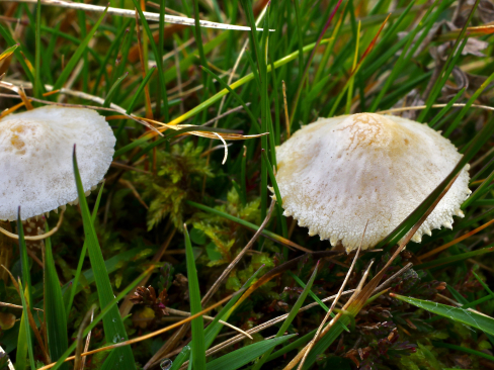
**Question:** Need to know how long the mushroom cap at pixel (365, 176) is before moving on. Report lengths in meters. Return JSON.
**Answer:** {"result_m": 0.038}

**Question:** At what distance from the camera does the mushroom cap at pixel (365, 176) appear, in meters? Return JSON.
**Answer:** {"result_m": 0.096}

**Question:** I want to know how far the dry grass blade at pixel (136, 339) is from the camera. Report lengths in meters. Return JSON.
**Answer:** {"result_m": 0.078}

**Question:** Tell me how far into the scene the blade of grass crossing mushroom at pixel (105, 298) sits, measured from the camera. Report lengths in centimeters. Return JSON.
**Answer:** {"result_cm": 8.3}

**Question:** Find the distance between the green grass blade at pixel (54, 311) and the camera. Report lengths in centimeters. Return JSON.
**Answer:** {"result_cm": 8.6}

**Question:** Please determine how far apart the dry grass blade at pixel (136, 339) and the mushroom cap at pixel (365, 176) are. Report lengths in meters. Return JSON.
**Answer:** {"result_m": 0.053}

